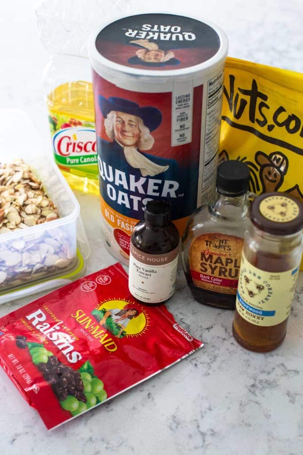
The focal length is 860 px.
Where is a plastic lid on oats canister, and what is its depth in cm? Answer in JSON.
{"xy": [156, 45], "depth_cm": 85.9}
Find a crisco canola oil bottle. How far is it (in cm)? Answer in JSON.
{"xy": [74, 134], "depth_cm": 102.4}
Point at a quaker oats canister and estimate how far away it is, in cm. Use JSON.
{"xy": [155, 117], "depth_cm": 83.4}
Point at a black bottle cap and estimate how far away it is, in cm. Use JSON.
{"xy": [233, 177], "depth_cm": 82.4}
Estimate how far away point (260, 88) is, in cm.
90.1
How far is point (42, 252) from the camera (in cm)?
93.7
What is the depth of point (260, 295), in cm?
82.3
